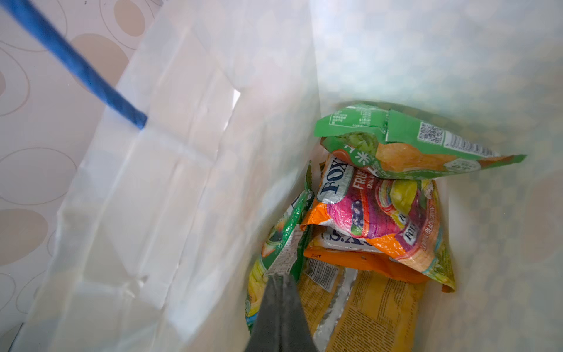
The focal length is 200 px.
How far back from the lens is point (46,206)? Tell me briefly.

Point (46,206) sits about 38.0 cm away.

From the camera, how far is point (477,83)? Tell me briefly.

The depth is 12.0 cm.

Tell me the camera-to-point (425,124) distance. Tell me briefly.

14.6 cm.

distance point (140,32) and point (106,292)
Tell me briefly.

approx 53.4 cm

